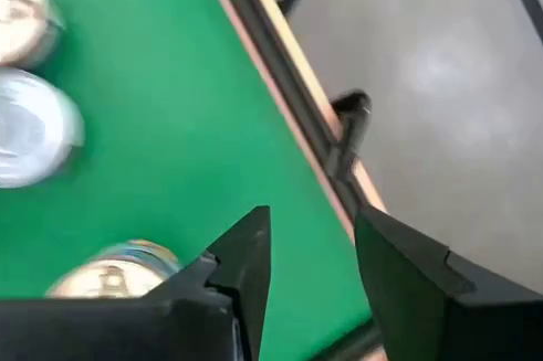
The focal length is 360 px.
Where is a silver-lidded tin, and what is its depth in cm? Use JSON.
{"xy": [3, 130], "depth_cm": 25.8}
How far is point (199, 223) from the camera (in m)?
0.31
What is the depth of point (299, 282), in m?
0.33
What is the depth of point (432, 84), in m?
1.26
